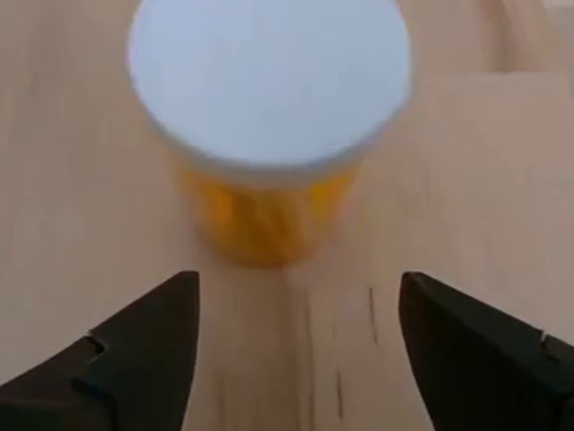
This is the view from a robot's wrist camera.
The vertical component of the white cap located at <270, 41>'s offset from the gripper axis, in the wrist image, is 5.2 cm up.
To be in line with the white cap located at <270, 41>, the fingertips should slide 0.9 cm to the left.
